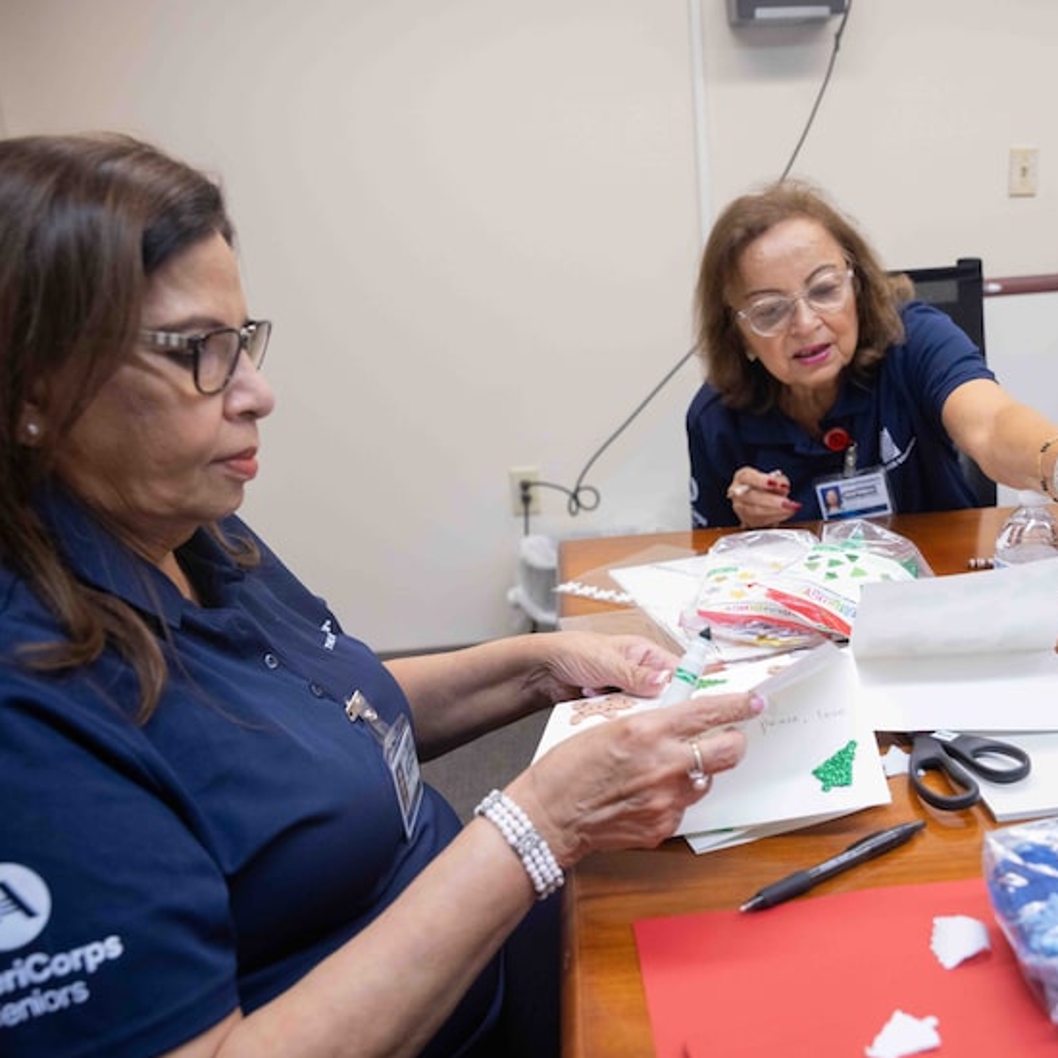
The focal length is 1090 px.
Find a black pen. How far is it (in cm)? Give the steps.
Pixel: (831, 866)
Opposite edges: (739, 908), (924, 822)
Size in the image = sqrt((924 - 739)^2 + (908 - 822)^2) = 204 px
Physical size ≈ 10.7 cm
Depth = focal length * physical size / size in the image = 1090 * 10.7 / 204 = 57.2 cm
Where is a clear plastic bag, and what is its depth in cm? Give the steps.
Pixel: (799, 581)
Opposite edges: (695, 608), (918, 551)
Size in the image = sqrt((918 - 695)^2 + (608 - 551)^2) = 230 px
Physical size ≈ 18.2 cm
Depth = focal length * physical size / size in the image = 1090 * 18.2 / 230 = 86.3 cm
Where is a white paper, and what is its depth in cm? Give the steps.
Pixel: (780, 749)
Opposite edges: (541, 745), (876, 749)
Size in the image = sqrt((876 - 541)^2 + (749 - 745)^2) = 335 px
Physical size ≈ 19.4 cm
Depth = focal length * physical size / size in the image = 1090 * 19.4 / 335 = 63.1 cm
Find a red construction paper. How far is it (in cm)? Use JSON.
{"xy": [860, 987], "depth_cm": 50.8}
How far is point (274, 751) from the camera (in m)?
0.580
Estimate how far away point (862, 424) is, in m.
1.237
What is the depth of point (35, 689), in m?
0.492
